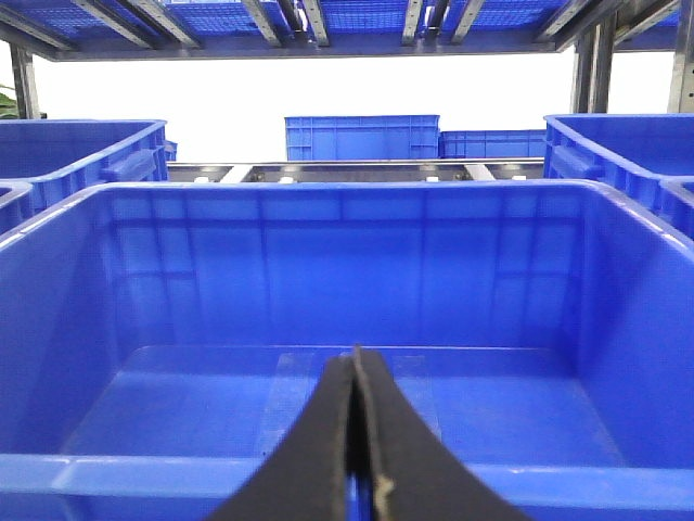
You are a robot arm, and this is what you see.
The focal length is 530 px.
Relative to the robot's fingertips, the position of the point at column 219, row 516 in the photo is lower.
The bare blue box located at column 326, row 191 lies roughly 340 mm from the fingertips.
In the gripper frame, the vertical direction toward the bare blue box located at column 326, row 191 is down.
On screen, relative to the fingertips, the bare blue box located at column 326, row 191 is higher.
